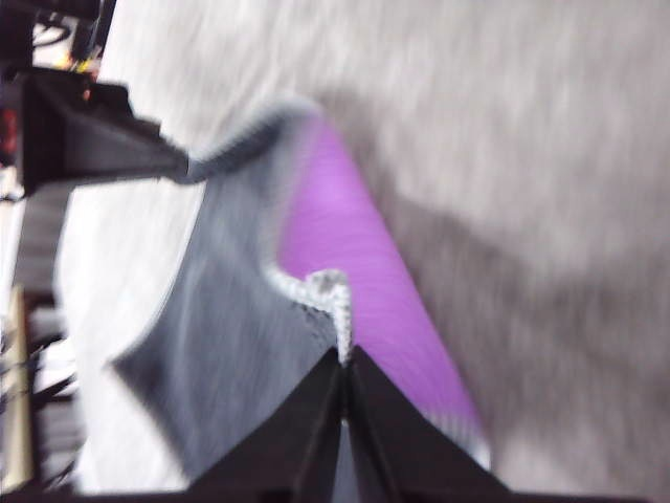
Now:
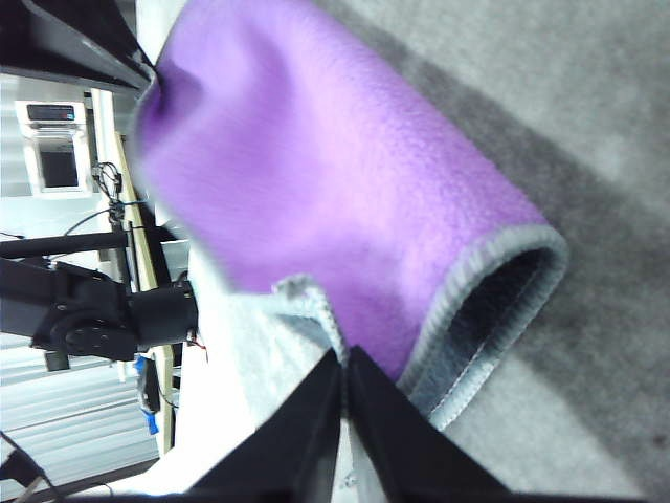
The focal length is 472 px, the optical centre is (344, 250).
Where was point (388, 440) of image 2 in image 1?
on the gripper
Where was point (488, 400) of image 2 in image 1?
out of view
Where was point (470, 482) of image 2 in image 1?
on the gripper
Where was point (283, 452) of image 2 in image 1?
on the gripper
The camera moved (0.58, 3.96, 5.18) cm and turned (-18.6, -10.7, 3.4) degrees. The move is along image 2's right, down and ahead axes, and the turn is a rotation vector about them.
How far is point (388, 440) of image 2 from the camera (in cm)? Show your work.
Match in image 1: it moves with the camera, so can't triangulate
Depth ≈ 7.9 cm
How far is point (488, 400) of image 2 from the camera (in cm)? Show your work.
Match in image 1: out of view, so can't triangulate
Depth ≈ 13.1 cm
